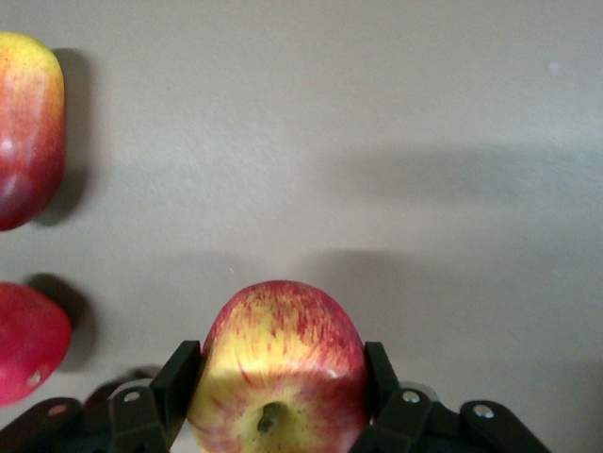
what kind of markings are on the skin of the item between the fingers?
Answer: red streaks and speckles over yellow
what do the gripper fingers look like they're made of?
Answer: They look like black plastic with metal screws.
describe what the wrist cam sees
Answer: A black two-finger gripper is around a red and yellow apple on a plain grey surface, with two more reddish fruit-like items partly in view at the left edge.
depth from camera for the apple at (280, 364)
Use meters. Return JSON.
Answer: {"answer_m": 0.116}
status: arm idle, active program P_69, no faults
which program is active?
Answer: P_69
